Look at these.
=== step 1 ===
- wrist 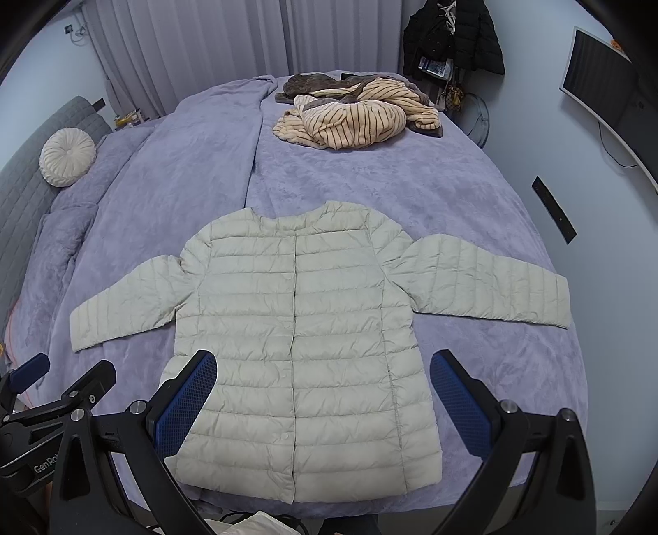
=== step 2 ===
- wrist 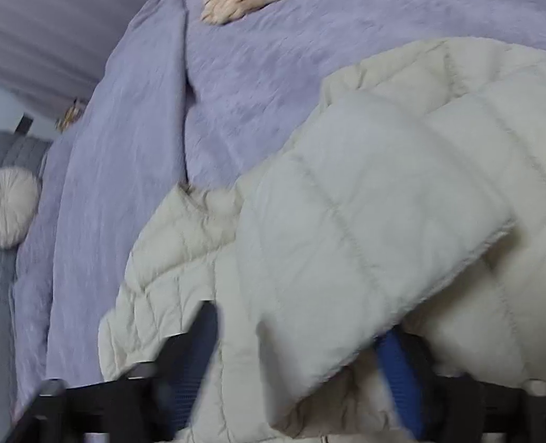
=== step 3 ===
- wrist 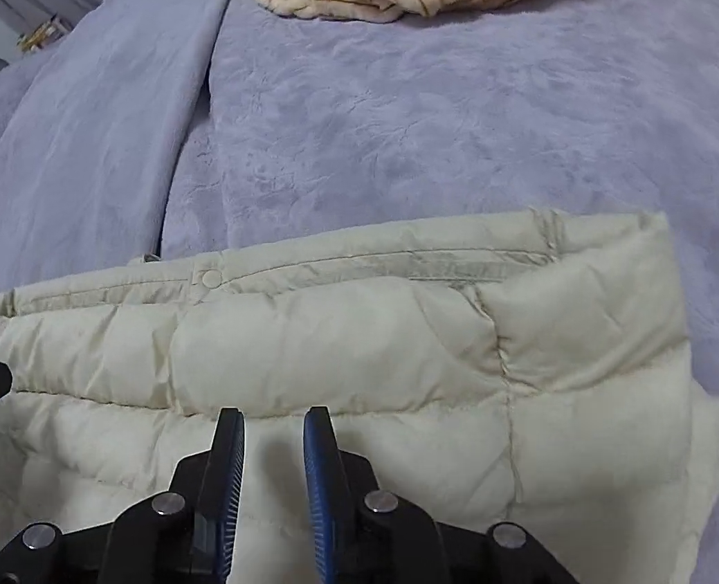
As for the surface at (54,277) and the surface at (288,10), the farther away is the surface at (288,10).
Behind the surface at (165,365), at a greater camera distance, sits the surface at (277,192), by 134 mm.
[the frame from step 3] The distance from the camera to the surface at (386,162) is 267 mm.
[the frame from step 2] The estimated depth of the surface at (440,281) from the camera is 89 mm.
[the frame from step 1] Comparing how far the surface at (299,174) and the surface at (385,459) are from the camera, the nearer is the surface at (385,459).
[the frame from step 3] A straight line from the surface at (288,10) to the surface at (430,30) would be 194 mm long.
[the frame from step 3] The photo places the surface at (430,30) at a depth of 329 mm.
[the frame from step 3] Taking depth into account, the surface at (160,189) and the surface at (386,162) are 198 mm apart.
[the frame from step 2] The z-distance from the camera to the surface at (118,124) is 565 mm.
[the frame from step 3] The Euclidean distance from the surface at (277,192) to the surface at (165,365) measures 169 mm.
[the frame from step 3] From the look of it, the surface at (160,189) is 331 mm from the camera.
